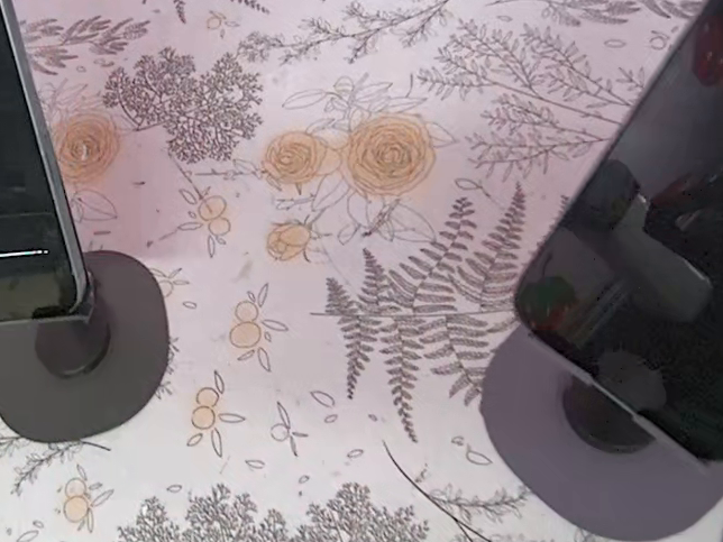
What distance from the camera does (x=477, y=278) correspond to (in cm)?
31.8

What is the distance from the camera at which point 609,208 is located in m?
0.222

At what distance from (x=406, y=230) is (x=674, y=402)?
133 millimetres

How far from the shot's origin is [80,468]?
0.287 m

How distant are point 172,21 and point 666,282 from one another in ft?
0.893

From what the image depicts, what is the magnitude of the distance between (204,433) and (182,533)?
37 mm

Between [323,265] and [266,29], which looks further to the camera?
[266,29]

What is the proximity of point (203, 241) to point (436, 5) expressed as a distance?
15.5 cm

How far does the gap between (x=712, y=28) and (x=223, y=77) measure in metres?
0.224

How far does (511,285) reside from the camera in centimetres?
31.6

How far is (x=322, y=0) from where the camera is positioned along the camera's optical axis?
38.4 cm

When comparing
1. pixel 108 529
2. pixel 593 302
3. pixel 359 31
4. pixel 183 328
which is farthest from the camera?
pixel 359 31

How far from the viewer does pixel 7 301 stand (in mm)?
244

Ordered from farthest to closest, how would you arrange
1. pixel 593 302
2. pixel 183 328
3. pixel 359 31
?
pixel 359 31 → pixel 183 328 → pixel 593 302

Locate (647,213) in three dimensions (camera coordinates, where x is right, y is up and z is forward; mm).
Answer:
(70, 13, 217)

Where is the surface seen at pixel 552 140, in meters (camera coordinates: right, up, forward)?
(0.075, 0.050, 0.344)

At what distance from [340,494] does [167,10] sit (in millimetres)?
249

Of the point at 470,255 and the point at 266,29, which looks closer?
the point at 470,255

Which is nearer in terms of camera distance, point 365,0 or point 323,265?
point 323,265

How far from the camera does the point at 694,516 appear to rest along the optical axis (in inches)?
10.94

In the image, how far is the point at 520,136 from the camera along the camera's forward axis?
1.136ft

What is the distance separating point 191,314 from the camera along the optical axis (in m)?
0.315

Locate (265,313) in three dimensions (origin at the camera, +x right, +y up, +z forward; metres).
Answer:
(-0.042, -0.017, 0.314)
